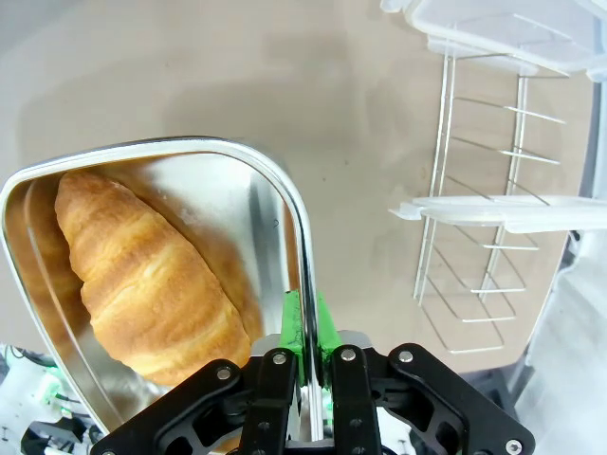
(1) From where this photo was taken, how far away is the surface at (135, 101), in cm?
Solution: 29 centimetres
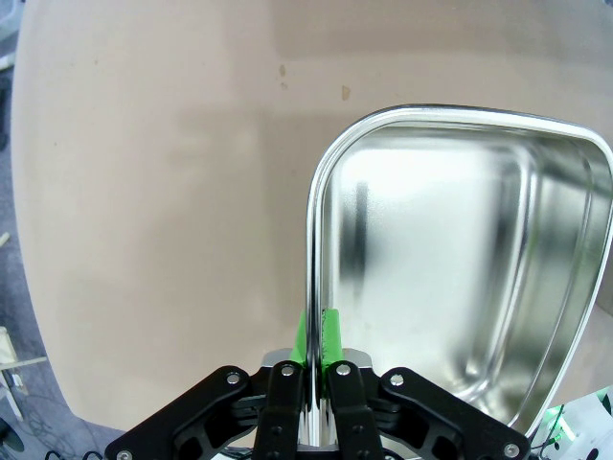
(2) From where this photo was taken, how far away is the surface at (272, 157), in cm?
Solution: 30 centimetres
